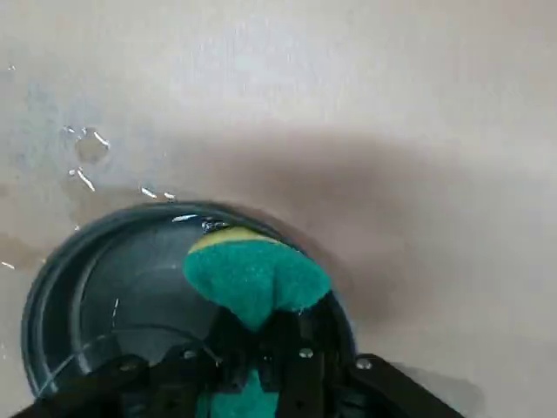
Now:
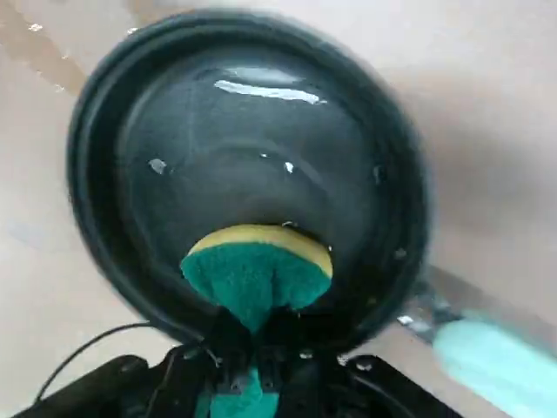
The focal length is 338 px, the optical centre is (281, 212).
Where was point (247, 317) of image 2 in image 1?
moved
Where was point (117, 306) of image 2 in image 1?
out of view
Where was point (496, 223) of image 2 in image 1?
[406, 314]
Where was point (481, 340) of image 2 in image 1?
out of view
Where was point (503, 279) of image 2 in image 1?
[425, 355]
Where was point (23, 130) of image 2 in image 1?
out of view
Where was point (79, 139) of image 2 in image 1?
[34, 319]
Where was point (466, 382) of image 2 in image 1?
out of view
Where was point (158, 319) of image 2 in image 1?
out of view
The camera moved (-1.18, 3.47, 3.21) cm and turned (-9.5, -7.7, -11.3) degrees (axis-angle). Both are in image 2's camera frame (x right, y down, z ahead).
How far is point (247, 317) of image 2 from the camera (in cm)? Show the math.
Match in image 1: it moved, so can't triangulate
Estimated depth ≈ 12.9 cm
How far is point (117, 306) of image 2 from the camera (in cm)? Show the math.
Match in image 1: out of view, so can't triangulate
Estimated depth ≈ 22.5 cm
